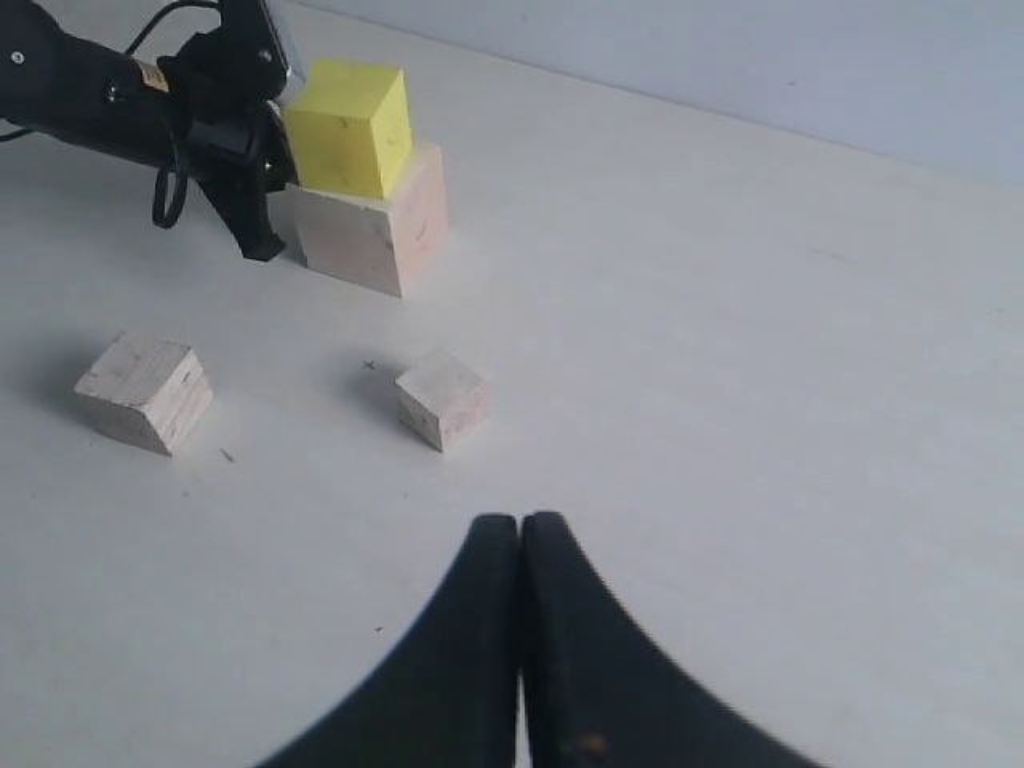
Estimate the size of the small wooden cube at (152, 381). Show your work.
Real size ≈ 7.1 cm
Opposite edges: (113, 437), (179, 344)
Size in the image = √((179 − 113)² + (437 − 344)²) = 114 px
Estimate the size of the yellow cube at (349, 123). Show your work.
Real size ≈ 8.2 cm
Opposite edges: (339, 192), (358, 62)
Size in the image = √((358 − 339)² + (192 − 62)²) = 131 px
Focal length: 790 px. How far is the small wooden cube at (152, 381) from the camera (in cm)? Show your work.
Distance = focal length × real size / size in the image = 790 × 7.1 / 114 = 49.2 cm
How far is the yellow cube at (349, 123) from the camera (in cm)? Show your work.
Distance = focal length × real size / size in the image = 790 × 8.2 / 131 = 49.5 cm
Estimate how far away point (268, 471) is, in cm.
48.2
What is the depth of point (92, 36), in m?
0.80
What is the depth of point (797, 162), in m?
0.67
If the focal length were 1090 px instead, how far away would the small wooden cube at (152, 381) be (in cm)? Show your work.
Distance = focal length × real size / size in the image = 1090 × 7.1 / 114 = 67.9 cm
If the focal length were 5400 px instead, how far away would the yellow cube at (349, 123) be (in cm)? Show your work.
Distance = focal length × real size / size in the image = 5400 × 8.2 / 131 = 338.0 cm
